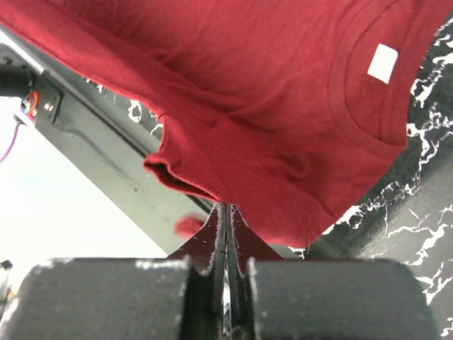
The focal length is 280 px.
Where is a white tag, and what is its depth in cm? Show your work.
Pixel: (386, 56)
Edge pixels: (372, 59), (394, 67)
Span in the image = sqrt((394 - 372)**2 + (67 - 59)**2) = 23 px
Physical span ~ 2.4 cm
Distance from the camera = focal length * physical span / span in the image = 280 * 2.4 / 23 = 29.2 cm
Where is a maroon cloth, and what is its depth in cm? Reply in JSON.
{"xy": [282, 130], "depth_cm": 36.0}
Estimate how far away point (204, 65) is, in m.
0.392
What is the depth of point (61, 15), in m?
0.290
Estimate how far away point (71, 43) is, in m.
0.273
